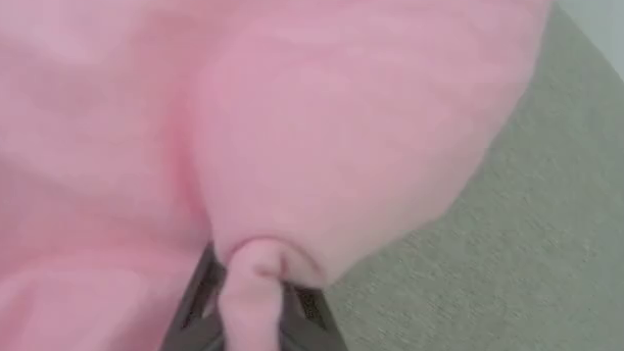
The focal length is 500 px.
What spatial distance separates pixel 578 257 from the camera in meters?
0.291

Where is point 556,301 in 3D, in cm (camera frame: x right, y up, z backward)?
(12.3, -6.5, -27.0)

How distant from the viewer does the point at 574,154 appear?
1.019 ft

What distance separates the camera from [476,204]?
0.801ft

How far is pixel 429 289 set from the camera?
0.711 feet

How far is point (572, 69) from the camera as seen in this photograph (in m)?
0.334

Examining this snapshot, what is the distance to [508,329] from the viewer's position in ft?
0.795

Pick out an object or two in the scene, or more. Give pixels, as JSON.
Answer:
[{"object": "garment", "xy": [10, 129]}]

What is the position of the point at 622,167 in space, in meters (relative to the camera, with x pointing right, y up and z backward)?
(0.200, 0.005, -0.350)

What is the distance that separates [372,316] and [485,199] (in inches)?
3.52

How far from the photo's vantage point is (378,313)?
19.9 cm

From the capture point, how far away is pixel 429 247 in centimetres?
22.0
